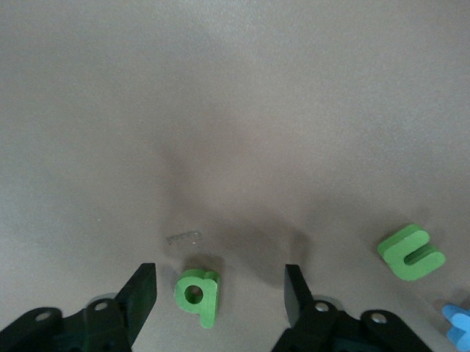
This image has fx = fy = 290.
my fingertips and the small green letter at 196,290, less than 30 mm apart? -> Yes
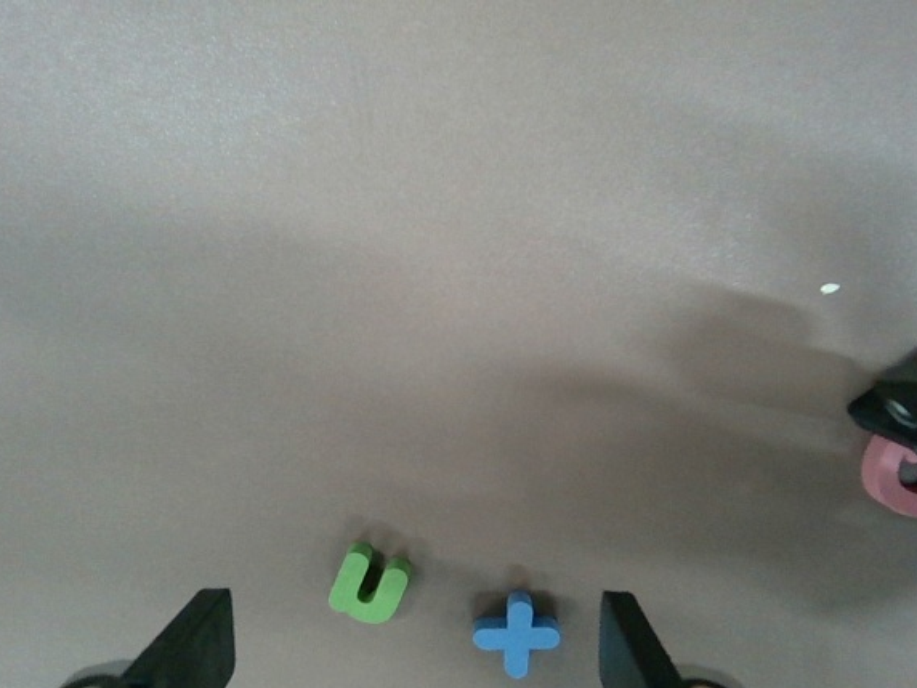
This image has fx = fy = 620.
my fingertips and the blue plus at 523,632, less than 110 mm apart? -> Yes
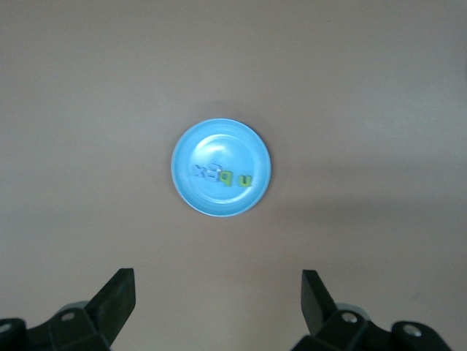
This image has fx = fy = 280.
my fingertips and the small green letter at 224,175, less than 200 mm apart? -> No
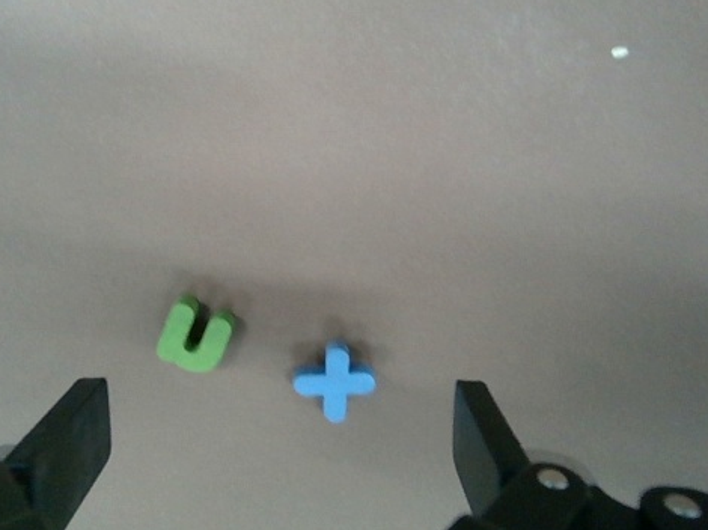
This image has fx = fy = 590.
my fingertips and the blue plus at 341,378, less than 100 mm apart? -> Yes
